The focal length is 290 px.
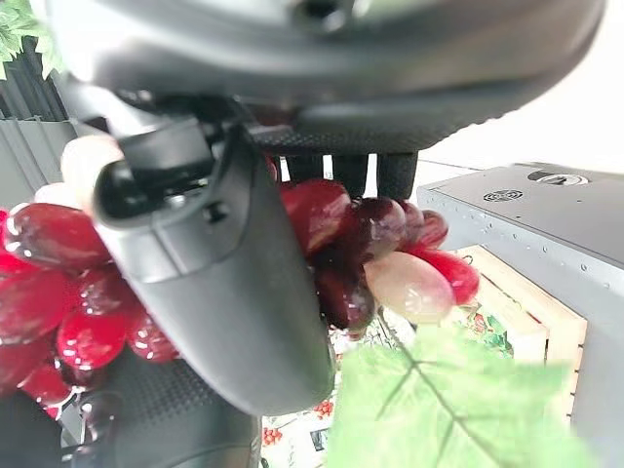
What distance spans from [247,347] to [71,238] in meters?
0.061

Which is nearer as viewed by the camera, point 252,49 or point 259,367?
point 252,49

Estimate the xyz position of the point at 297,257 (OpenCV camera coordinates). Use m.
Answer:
(-0.003, 0.003, 0.070)

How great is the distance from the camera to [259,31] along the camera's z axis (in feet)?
0.129

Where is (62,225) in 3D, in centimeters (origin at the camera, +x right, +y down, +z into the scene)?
(-6.9, -0.5, 8.1)

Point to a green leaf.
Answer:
(449, 409)

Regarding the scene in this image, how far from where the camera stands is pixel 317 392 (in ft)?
0.262

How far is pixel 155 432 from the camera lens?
124 millimetres

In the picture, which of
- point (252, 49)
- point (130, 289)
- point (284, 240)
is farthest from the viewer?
point (130, 289)

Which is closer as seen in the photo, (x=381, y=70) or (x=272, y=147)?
(x=381, y=70)

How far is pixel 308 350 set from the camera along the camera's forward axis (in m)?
0.073

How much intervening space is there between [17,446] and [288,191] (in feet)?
0.429

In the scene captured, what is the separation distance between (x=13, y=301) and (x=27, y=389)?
5.2 cm

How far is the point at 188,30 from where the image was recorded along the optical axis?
39 millimetres

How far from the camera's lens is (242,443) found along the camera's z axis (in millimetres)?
121

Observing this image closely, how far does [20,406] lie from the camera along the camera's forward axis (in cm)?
10.3

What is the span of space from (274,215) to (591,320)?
671 mm

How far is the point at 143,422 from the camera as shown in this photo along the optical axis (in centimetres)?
12.7
